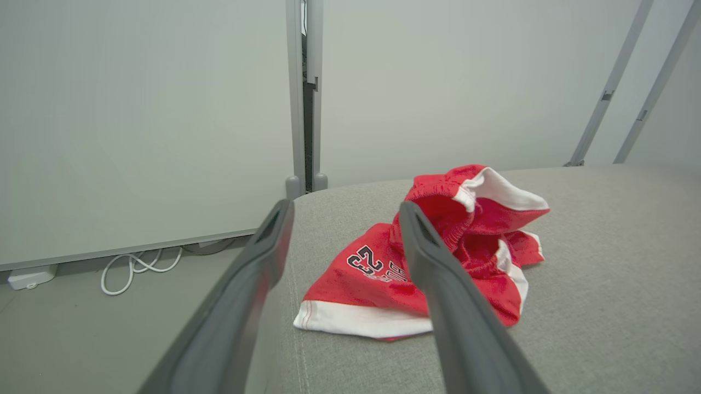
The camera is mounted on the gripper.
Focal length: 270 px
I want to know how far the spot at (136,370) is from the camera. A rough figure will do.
I'd say 51 centimeters.

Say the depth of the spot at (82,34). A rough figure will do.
I'd estimate 46 centimeters.

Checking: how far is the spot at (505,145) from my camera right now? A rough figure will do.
The spot at (505,145) sits about 91 centimeters away.

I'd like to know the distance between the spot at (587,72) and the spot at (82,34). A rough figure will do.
~134 centimeters

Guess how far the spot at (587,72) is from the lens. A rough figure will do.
About 84 centimeters.

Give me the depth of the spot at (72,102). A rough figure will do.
Roughly 50 centimeters from the viewpoint.

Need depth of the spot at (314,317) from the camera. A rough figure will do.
Roughly 25 centimeters.

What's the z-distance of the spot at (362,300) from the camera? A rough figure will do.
It's about 26 centimeters away.

